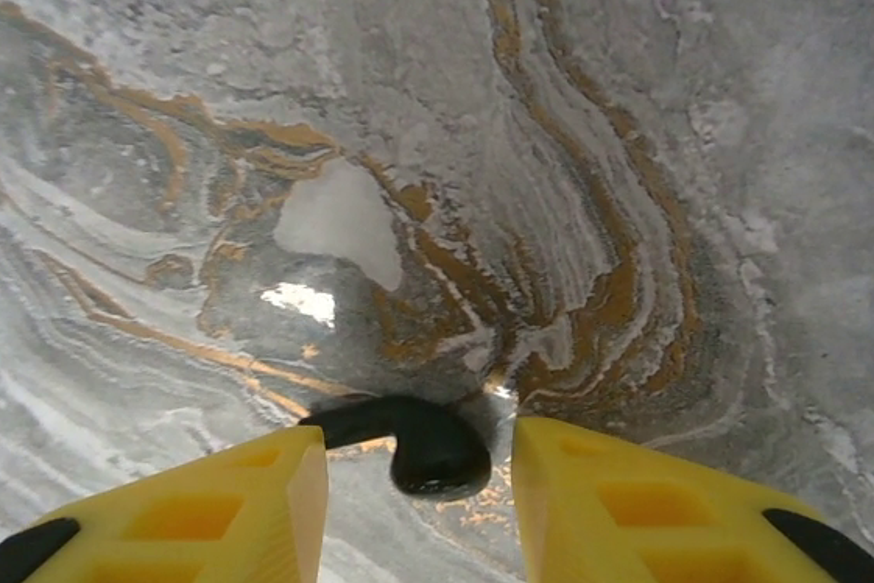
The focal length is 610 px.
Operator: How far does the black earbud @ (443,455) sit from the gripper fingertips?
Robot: That's about 4 millimetres.
